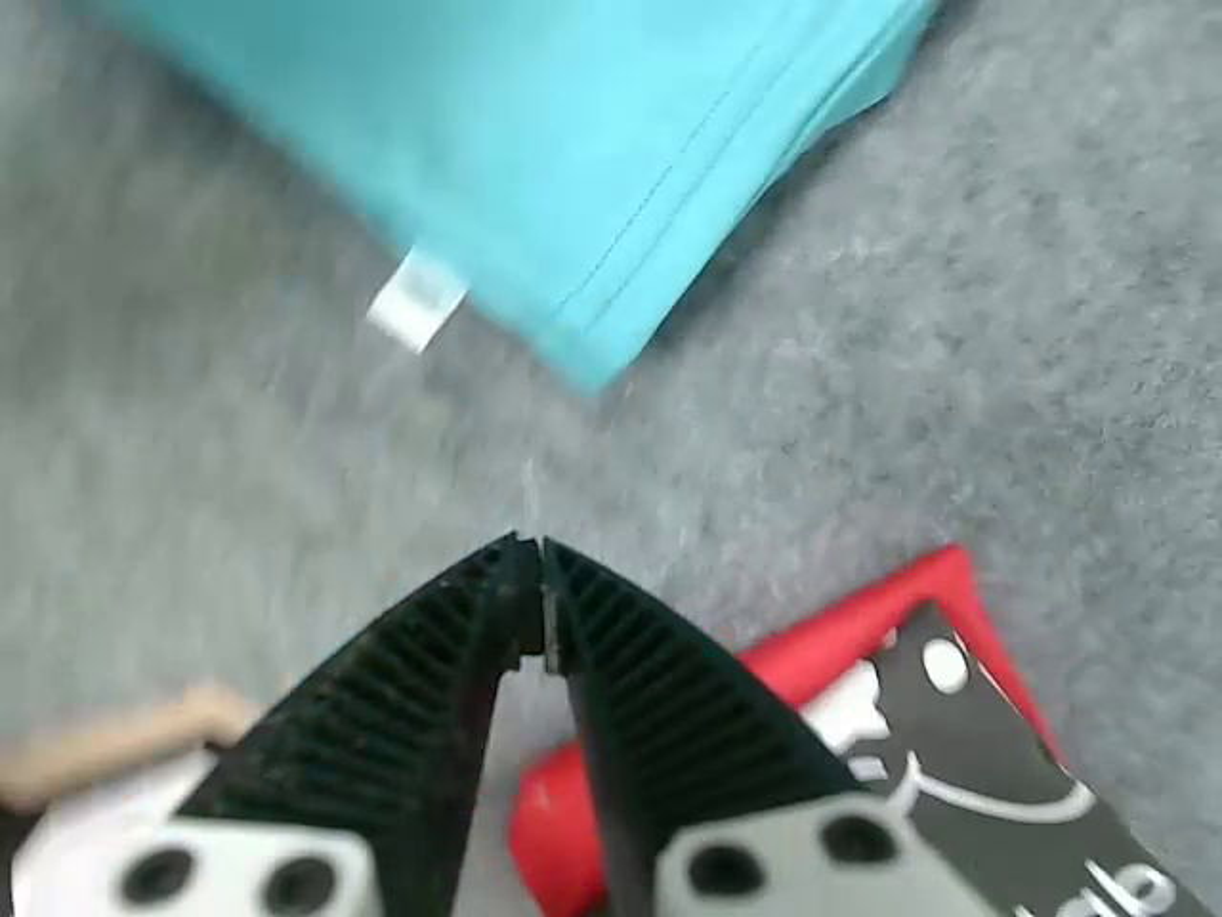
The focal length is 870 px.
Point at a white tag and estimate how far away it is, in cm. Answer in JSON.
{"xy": [417, 304], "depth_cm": 20.4}
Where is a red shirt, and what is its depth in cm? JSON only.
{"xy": [841, 690], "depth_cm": 21.7}
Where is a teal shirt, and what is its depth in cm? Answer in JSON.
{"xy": [556, 134], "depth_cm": 19.3}
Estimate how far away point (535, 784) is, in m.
0.229
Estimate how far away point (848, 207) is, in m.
0.203
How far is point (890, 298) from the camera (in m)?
0.210
